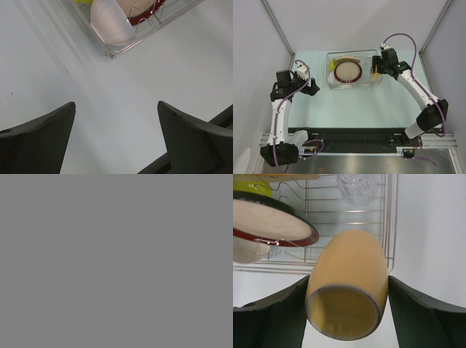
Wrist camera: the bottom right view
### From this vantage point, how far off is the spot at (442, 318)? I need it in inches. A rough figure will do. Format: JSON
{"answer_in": 2}

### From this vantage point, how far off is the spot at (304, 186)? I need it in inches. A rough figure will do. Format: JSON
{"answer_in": 15}

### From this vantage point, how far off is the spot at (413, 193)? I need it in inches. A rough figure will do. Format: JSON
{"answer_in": 13}

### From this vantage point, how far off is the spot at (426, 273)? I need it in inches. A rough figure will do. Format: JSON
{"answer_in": 13}

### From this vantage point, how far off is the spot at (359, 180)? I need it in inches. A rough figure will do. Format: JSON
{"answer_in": 10}

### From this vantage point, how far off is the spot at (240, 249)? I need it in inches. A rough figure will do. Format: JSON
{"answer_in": 12}

